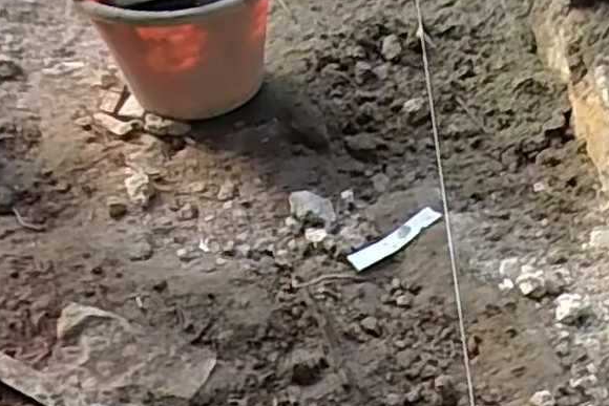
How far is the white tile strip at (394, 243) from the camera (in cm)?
76.9
